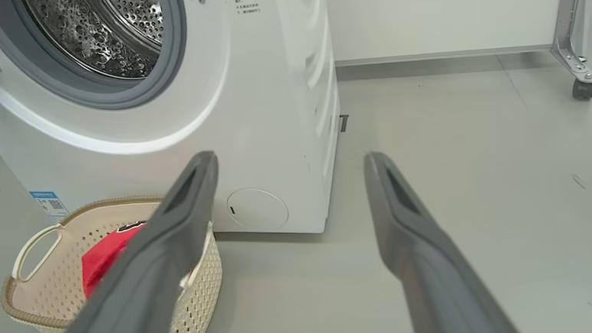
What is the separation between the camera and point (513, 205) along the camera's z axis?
0.72 meters

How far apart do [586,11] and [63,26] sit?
1.22 m

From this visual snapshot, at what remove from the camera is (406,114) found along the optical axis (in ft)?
3.39

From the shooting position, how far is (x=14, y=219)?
929mm

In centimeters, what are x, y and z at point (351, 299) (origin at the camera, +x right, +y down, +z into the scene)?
(8.7, 21.3, 61.7)

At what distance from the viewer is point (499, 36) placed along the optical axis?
1.05 metres

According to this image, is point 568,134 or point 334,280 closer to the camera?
point 334,280

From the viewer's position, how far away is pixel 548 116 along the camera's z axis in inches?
36.28

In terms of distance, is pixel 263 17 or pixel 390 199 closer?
pixel 390 199

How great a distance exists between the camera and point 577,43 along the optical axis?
1.03 m

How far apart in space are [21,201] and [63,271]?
521 millimetres

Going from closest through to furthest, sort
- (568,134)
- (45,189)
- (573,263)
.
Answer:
1. (573,263)
2. (45,189)
3. (568,134)

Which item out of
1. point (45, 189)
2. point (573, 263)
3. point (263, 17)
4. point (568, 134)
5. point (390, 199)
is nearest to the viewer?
point (390, 199)

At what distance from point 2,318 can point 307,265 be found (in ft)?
1.94

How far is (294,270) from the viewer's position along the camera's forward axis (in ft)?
2.22

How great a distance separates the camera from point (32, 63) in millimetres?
570

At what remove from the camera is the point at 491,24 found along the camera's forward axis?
3.387ft

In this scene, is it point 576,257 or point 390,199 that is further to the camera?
point 576,257

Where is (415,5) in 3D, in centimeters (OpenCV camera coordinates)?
(32.3, -44.2, 102.6)

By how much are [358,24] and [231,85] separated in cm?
69.0

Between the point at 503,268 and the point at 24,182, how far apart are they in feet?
2.98

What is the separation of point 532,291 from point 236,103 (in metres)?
0.53

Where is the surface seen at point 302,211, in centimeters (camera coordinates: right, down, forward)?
(0.9, 7.8, 66.5)
